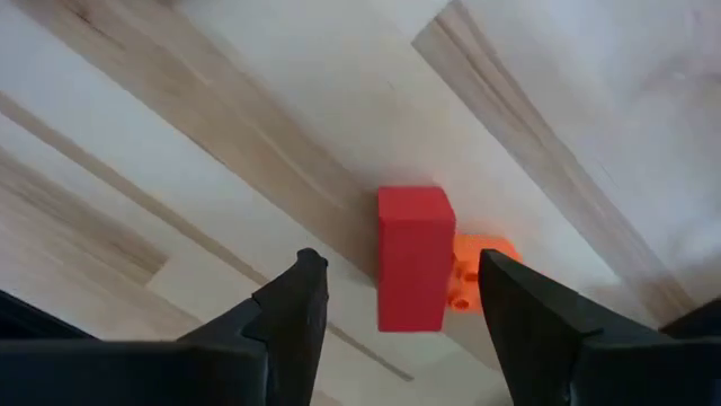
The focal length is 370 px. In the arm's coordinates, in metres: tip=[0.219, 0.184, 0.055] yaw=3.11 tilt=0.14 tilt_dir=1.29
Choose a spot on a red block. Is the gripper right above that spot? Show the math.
Red block: at (417, 215)
Going straight down, the gripper lands at: (398, 213)
Gap right in the picture ≈ 0.007 m
Gap up in the picture ≈ -0.001 m
Picture right, in the arm's axes = (cos(yaw), sin(yaw)) = (cos(3.11), sin(3.11)) = (-1.000, 0.032)
Picture up, in the arm's axes = (-sin(yaw), cos(yaw)) = (-0.032, -1.000)
Move = gap right × picture right + gap up × picture up = 0.007 × (-1.000, 0.032) + (-0.001) × (-0.032, -1.000) = (-0.007, 0.001) m
New position = tip + move = (0.219, 0.184) + (-0.007, 0.001) = (0.212, 0.185) m
Length of the move = √((-0.007)² + 0.001²) = 0.007 m
Lined up (within 0.02 m)? 0.007 < 0.02, so yes
